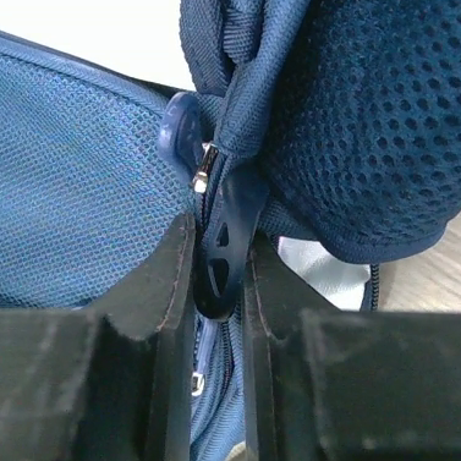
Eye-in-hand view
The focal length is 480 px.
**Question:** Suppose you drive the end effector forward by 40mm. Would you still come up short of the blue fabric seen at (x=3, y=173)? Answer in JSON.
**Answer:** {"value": false}

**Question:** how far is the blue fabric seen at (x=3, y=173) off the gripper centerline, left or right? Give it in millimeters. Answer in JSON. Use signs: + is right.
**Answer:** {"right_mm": -74}

